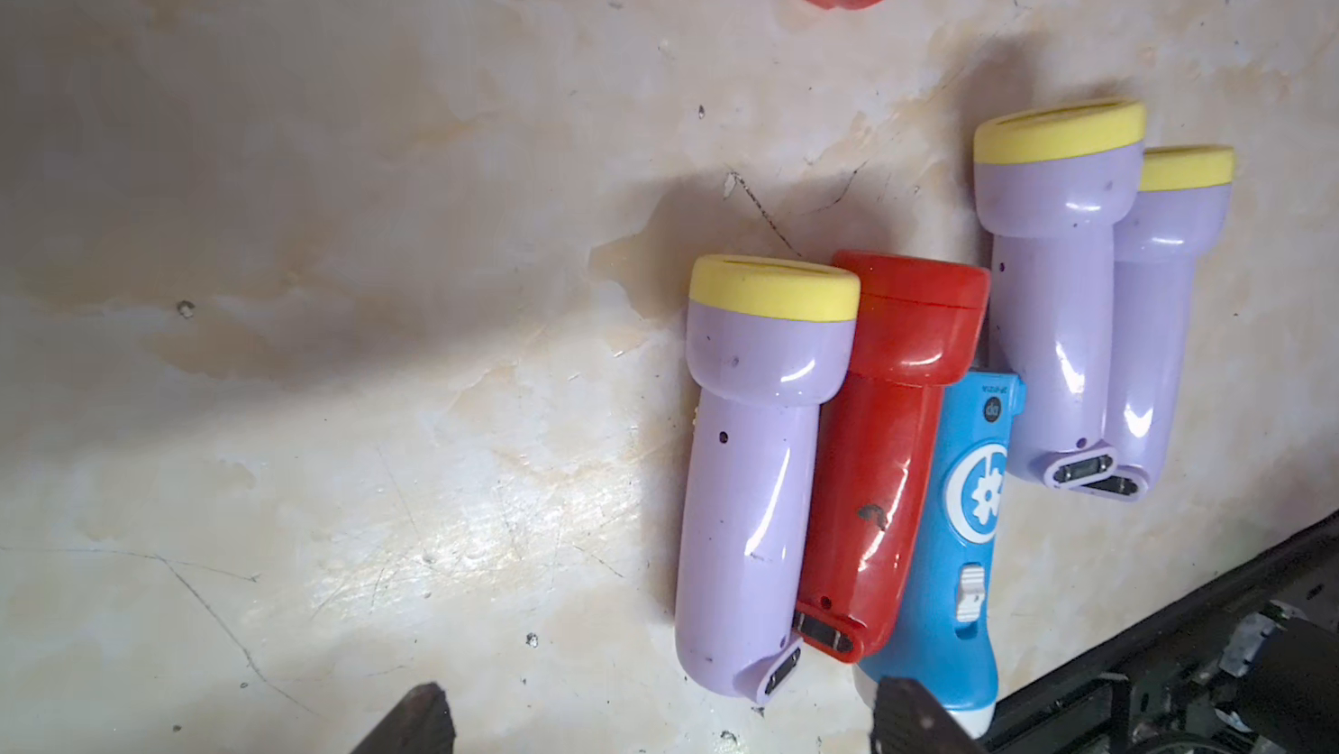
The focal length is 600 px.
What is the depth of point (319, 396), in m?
0.153
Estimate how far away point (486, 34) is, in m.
0.150
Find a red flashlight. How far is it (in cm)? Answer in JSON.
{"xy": [923, 300], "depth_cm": 16.6}
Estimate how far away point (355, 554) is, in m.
0.164
